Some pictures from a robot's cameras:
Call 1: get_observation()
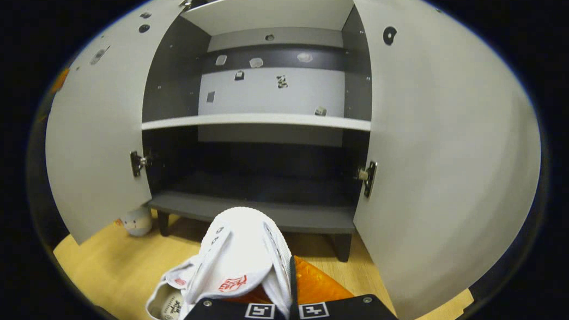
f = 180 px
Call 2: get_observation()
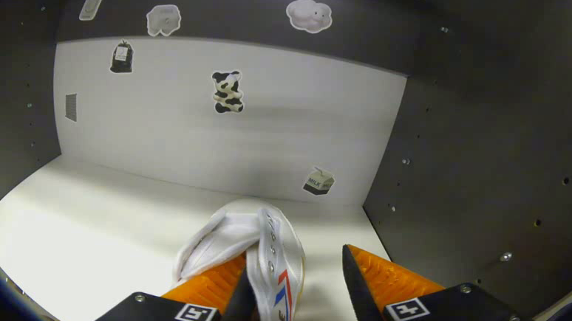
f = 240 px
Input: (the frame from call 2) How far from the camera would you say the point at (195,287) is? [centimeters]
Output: 9.6 cm
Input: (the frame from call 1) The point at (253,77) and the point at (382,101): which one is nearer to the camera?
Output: the point at (382,101)
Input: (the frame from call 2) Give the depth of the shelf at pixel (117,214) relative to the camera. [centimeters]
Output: 22.4 cm
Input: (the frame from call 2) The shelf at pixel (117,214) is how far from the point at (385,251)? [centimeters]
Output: 32.3 cm
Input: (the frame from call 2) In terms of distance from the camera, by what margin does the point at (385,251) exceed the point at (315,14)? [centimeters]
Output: 4.4 cm
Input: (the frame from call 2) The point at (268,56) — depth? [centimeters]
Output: 22.6 cm
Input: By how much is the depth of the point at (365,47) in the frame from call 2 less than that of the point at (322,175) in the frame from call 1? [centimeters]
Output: 32.6 cm
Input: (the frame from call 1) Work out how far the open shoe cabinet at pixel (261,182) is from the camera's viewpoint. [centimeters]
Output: 47.6 cm
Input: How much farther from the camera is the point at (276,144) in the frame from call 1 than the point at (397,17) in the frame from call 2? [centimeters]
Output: 33.7 cm
